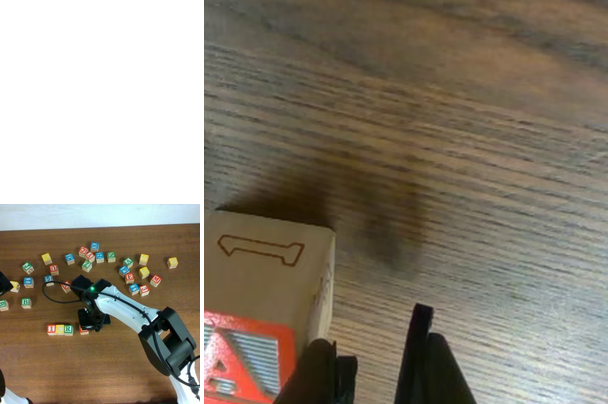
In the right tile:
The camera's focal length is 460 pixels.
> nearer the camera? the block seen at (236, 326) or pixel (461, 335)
The block seen at (236, 326)
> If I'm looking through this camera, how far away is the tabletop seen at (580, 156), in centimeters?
About 8.8 cm
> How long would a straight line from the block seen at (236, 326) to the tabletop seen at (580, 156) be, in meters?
About 0.071 m
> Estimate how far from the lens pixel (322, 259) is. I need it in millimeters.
About 95 mm
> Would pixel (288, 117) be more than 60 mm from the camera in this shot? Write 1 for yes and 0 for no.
1
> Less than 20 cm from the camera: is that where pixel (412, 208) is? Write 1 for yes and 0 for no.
1
